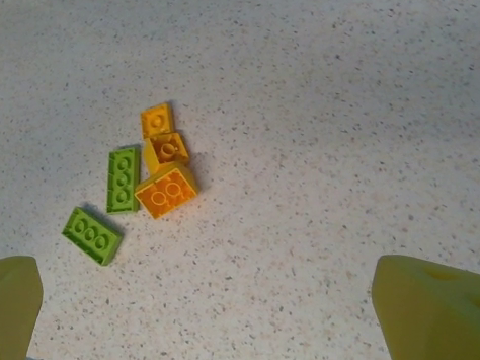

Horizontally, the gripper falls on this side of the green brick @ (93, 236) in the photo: right
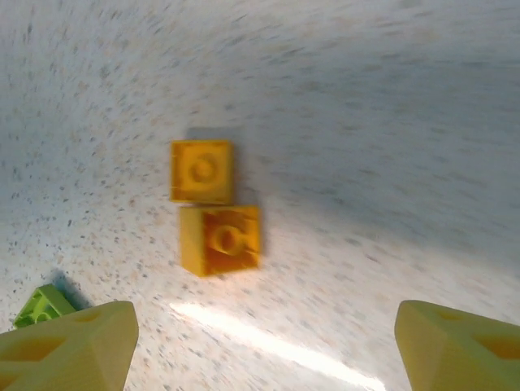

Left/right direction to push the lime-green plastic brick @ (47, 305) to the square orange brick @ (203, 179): right.
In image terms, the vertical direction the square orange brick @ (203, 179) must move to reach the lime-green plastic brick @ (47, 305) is down.
